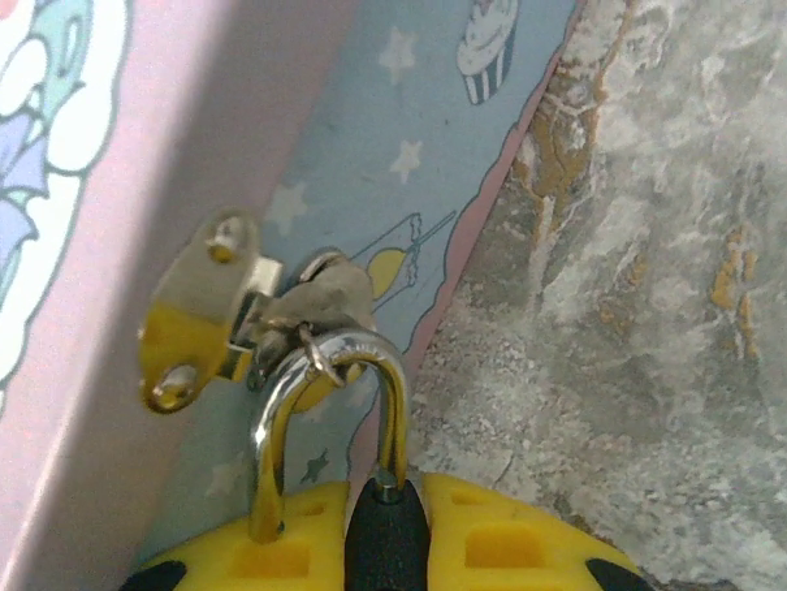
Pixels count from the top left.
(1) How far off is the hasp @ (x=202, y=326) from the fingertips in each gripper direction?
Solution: 1.9 cm to the left, 4.9 cm up, 2.3 cm back
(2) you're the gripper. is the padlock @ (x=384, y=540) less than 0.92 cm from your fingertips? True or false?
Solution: false
